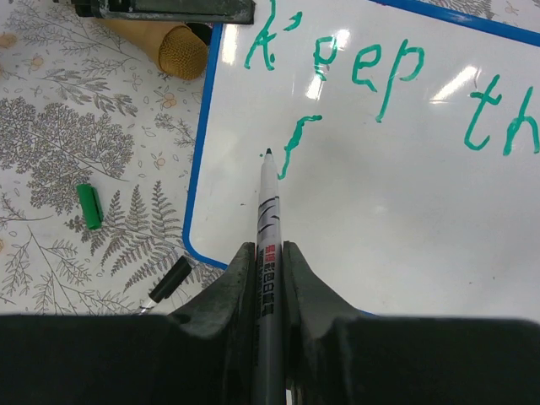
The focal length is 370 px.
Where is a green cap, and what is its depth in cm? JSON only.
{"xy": [89, 202], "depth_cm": 31.8}
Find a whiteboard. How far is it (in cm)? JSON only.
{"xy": [442, 228], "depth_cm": 23.9}
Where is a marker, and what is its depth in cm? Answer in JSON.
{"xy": [268, 373], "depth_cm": 8.6}
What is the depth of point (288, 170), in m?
0.24
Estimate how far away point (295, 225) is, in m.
0.26
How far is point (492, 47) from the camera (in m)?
0.19
